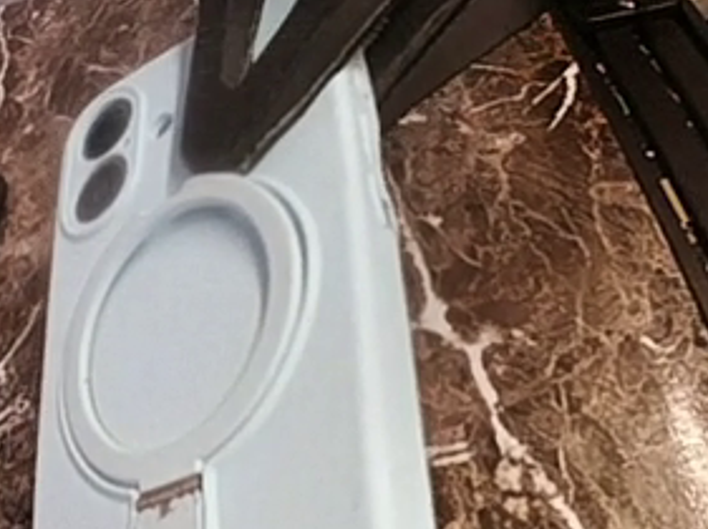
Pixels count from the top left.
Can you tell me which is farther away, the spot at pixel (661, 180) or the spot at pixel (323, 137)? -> Out of the spot at pixel (661, 180) and the spot at pixel (323, 137), the one further from the camera is the spot at pixel (661, 180).
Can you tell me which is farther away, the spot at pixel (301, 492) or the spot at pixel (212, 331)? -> Out of the spot at pixel (301, 492) and the spot at pixel (212, 331), the one further from the camera is the spot at pixel (212, 331).
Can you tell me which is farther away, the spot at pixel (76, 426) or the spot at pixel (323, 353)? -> Out of the spot at pixel (76, 426) and the spot at pixel (323, 353), the one further from the camera is the spot at pixel (76, 426).
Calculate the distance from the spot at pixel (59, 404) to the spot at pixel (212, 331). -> Going straight from the spot at pixel (59, 404) to the spot at pixel (212, 331) covers 3.8 cm.
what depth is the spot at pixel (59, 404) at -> From the look of it, the spot at pixel (59, 404) is 15.1 cm from the camera.
